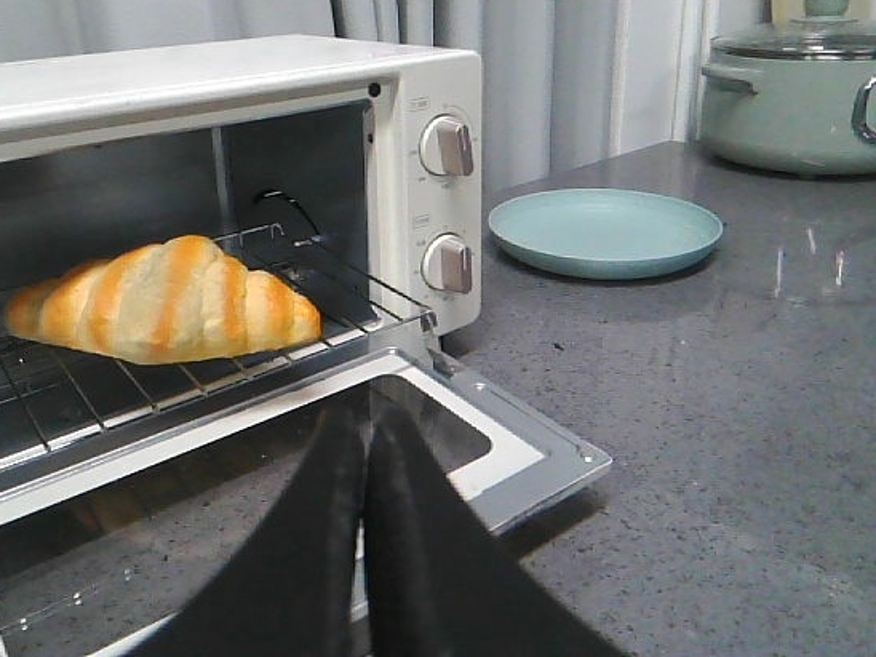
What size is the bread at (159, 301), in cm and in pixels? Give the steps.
Physical span ≈ 14.8 cm
Edge pixels: (5, 319), (288, 287)
Span in the image = sqrt((288 - 5)^2 + (319 - 287)^2) = 285 px
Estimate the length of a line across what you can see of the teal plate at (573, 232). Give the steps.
Physical span ≈ 18.8 cm
Edge pixels: (493, 234), (721, 234)
Span in the image = 721 - 493 = 228 px
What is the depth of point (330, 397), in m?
0.44
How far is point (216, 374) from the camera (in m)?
0.44
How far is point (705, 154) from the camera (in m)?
0.97
